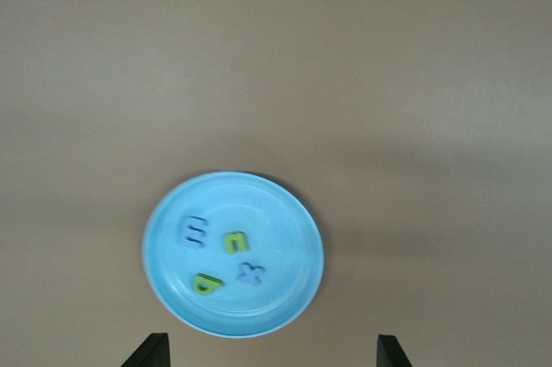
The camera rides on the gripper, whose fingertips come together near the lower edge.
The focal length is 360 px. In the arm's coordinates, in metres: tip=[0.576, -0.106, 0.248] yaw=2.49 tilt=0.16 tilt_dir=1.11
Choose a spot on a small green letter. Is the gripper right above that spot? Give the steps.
Small green letter: pixel (206, 285)
Going straight down, the gripper lands at: (279, 222)
Offset right in the image ~ -0.091 m
Offset up in the image ~ -0.077 m
Image right, in the arm's axes = (cos(yaw), sin(yaw)) = (cos(2.49), sin(2.49)) = (-0.795, 0.606)
Image up, in the arm's axes = (-sin(yaw), cos(yaw)) = (-0.606, -0.795)
Move = offset right * image right + offset up * image up = -0.091 * (-0.795, 0.606) + (-0.077) * (-0.606, -0.795) = (0.119, 0.006) m
New position = tip + move = (0.576, -0.106) + (0.119, 0.006) = (0.695, -0.100) m
Length of the move = sqrt(0.119**2 + 0.006**2) = 0.119 m
Lined up (within 0.02 m)? 0.119 >= 0.02, so no
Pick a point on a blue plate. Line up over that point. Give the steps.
Blue plate: pixel (234, 258)
Going straight down, the gripper lands at: (279, 222)
Offset right in the image ~ -0.054 m
Offset up in the image ~ -0.043 m
Image right, in the arm's axes = (cos(yaw), sin(yaw)) = (cos(2.49), sin(2.49)) = (-0.795, 0.606)
Image up, in the arm's axes = (-sin(yaw), cos(yaw)) = (-0.606, -0.795)
Move = offset right * image right + offset up * image up = -0.054 * (-0.795, 0.606) + (-0.043) * (-0.606, -0.795) = (0.069, 0.001) m
New position = tip + move = (0.576, -0.106) + (0.069, 0.001) = (0.645, -0.105) m
Length of the move = sqrt(0.069**2 + 0.001**2) = 0.069 m
Lined up before the move (within 0.02 m)? 0.069 >= 0.02, so no
